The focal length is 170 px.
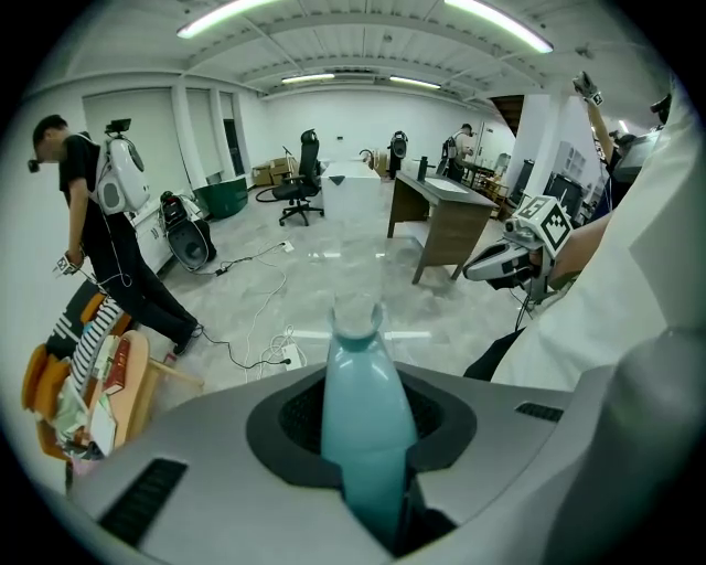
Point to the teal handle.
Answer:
[365, 409]

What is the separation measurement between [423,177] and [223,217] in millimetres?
3145

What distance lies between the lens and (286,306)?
47.17 inches

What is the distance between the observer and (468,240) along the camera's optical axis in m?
1.098

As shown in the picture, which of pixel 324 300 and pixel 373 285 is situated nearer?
pixel 324 300

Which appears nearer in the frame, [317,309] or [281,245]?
[317,309]

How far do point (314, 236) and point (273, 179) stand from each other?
307.9 cm

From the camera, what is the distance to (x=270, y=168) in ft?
10.964

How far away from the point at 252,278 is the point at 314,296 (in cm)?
65.6

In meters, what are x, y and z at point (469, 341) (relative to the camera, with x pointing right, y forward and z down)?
(0.809, 1.000, 0.431)

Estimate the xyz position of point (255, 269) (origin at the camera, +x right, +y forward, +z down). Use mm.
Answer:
(-956, 1477, -102)

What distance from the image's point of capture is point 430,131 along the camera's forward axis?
143.48 inches

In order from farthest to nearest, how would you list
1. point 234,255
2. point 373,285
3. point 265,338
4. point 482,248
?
point 482,248
point 234,255
point 373,285
point 265,338

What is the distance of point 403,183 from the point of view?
1439 millimetres

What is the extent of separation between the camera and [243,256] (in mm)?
1622

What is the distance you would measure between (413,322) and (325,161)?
4779 mm

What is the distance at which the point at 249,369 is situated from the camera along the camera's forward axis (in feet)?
2.813

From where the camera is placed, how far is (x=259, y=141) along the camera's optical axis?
133.28 inches
